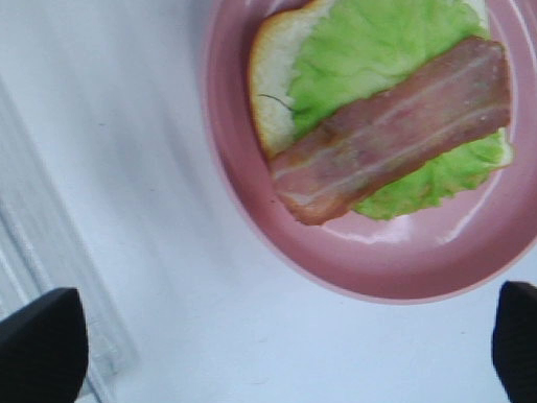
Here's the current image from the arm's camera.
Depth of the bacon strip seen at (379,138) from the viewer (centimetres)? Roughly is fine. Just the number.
25
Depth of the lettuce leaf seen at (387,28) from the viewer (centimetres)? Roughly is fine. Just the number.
25
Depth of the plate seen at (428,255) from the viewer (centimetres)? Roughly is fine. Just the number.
29
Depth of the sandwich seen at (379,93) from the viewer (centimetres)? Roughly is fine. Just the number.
25
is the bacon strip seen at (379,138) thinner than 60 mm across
yes
